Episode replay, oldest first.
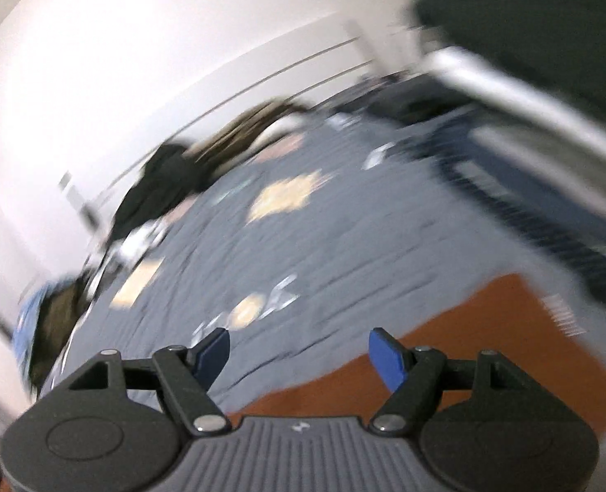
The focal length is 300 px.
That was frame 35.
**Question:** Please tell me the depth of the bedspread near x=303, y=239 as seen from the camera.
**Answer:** 55 cm.

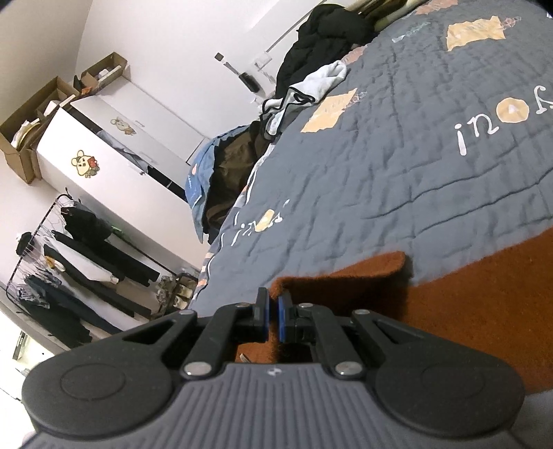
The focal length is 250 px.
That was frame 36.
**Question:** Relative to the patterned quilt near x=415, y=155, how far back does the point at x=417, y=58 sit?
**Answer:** 15 cm.

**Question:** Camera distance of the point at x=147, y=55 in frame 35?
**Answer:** 135 cm.

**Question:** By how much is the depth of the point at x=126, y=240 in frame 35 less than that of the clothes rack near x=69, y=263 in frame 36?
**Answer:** 35 cm.

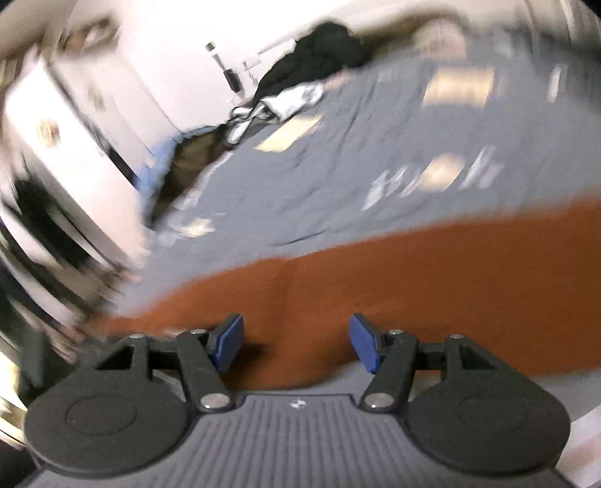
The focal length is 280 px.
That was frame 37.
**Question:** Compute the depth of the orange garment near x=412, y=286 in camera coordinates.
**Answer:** 26 cm.

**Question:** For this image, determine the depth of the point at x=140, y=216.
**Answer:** 119 cm.

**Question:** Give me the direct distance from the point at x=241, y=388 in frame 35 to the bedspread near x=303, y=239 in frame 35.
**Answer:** 29 cm.

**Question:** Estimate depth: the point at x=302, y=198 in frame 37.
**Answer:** 50 cm.

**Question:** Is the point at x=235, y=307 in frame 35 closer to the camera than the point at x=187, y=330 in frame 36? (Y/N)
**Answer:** N.

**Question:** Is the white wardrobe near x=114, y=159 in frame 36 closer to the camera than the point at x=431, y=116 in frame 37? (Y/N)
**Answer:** N.

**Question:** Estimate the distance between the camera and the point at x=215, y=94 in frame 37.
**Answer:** 185 cm.

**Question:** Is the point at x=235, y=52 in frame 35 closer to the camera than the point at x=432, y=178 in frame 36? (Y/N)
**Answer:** N.

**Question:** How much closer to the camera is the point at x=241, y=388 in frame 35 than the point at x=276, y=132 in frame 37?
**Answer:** 55 cm.

